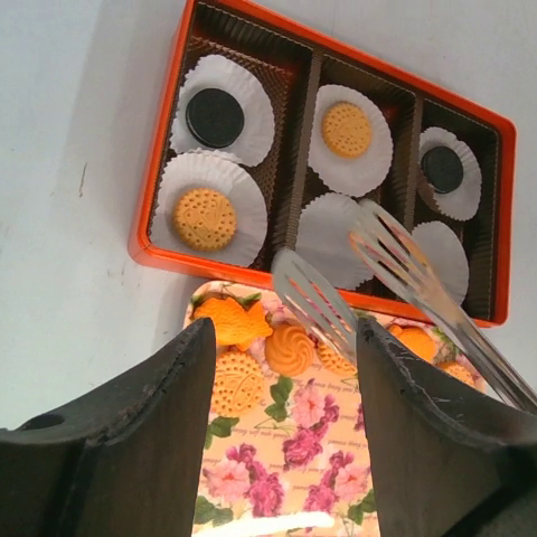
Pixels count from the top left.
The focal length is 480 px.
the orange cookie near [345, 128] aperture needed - 4.7 cm
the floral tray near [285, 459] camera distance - 37.6 cm
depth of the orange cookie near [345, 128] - 42.3 cm
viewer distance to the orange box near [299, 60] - 39.5 cm
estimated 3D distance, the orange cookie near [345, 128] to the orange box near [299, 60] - 6.8 cm
